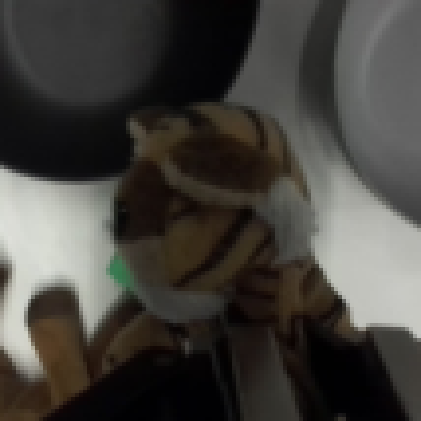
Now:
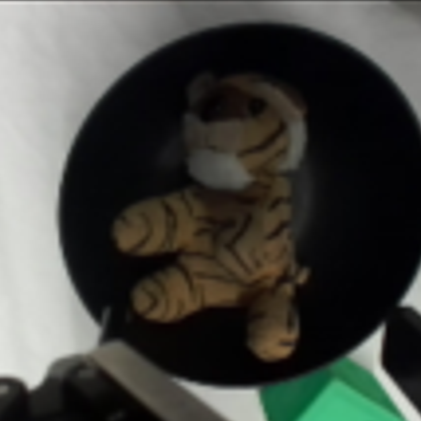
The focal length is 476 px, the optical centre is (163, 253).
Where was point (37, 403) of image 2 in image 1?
on the gripper
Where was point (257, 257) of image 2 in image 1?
moved
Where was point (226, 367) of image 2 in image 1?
[54, 166]
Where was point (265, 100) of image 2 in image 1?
moved
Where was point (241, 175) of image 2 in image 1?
moved
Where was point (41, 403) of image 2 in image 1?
on the gripper
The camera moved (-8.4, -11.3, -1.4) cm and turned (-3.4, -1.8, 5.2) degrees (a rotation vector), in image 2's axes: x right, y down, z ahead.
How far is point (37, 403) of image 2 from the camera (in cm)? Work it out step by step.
Same point in image 1: it moves with the camera, so can't triangulate
Depth by eye ≈ 10.4 cm
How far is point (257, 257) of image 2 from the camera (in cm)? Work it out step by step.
Same point in image 1: it moved, so can't triangulate
Depth by eye ≈ 22.6 cm
